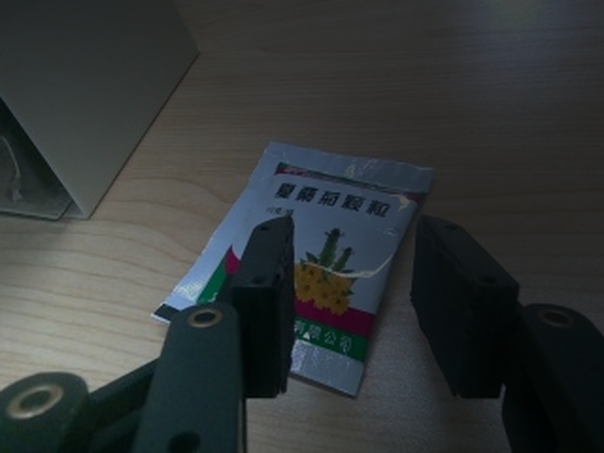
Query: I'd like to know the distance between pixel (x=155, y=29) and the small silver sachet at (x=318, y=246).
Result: 16.0 centimeters
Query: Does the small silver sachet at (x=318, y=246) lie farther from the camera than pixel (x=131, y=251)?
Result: No
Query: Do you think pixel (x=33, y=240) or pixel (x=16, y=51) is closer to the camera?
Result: Pixel (x=16, y=51)
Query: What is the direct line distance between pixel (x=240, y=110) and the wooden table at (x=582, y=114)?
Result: 14.8 centimeters
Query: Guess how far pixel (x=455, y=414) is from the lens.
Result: 10.7 centimeters
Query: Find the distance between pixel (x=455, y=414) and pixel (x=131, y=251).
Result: 13.4 centimeters
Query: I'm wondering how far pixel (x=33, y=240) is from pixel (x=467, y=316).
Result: 19.7 centimeters
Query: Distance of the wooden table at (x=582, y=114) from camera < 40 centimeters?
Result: Yes
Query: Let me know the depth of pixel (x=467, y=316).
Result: 6.9 centimeters
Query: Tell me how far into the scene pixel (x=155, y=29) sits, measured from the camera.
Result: 21.8 centimeters
